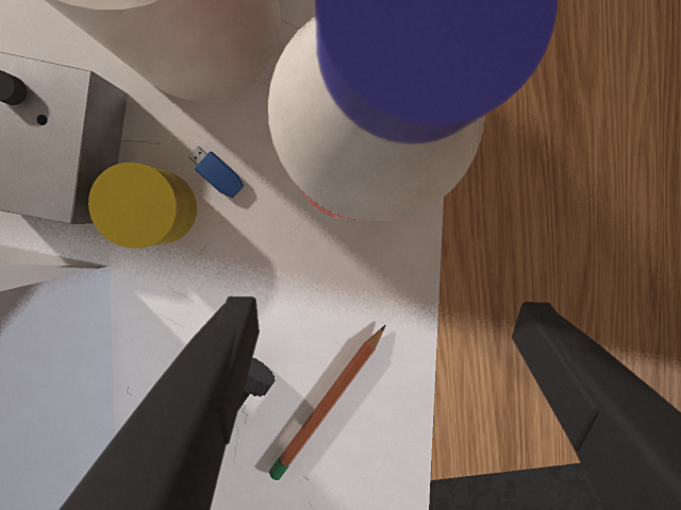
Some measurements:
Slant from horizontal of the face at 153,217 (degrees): 0 degrees
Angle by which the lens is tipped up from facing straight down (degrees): 6 degrees
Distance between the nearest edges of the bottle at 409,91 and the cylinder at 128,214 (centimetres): 5.7 cm
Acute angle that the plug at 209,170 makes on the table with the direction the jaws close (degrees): 42 degrees
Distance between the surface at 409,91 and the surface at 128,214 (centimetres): 17.3 cm
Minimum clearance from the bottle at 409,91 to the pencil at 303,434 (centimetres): 6.2 cm
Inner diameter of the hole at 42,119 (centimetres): 0.5 cm
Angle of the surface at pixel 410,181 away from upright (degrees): 23 degrees
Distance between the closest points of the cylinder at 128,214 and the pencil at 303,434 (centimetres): 11.6 cm
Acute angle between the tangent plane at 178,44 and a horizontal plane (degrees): 90 degrees
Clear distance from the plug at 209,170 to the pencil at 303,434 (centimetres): 10.9 cm
